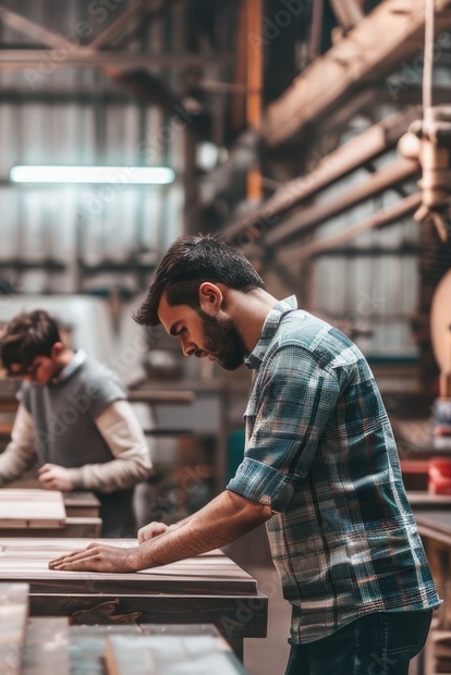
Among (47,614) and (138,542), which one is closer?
(47,614)

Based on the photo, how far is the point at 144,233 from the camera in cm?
1397

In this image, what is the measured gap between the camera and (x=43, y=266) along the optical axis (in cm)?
1393

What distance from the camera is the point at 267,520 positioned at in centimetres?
234

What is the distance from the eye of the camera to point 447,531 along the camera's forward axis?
4.29 meters

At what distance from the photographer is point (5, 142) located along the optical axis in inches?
552

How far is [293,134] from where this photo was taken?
909cm

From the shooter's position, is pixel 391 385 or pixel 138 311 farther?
pixel 391 385

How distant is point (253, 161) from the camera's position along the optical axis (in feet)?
32.1

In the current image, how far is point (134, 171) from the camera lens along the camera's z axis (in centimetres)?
1305

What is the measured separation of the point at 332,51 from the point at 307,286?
13.6 ft

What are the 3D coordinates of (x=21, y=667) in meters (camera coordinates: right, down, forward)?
(-0.25, 0.41, 1.39)

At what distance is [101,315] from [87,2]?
4.79 metres

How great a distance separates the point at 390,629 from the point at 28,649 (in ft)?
3.36

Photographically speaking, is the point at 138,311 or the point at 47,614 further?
the point at 138,311

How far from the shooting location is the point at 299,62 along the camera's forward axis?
10402 millimetres

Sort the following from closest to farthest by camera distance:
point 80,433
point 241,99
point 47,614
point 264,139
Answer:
point 47,614 < point 80,433 < point 264,139 < point 241,99

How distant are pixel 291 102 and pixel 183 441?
4372mm

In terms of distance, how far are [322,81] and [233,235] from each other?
2.43 meters

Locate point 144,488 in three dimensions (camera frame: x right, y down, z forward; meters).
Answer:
(-0.77, 1.44, 10.75)

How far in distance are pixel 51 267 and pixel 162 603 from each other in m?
12.1

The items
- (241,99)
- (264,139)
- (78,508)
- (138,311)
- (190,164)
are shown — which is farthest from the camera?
(190,164)

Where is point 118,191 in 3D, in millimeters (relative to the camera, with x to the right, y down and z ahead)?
(-1302, -1773, 13817)
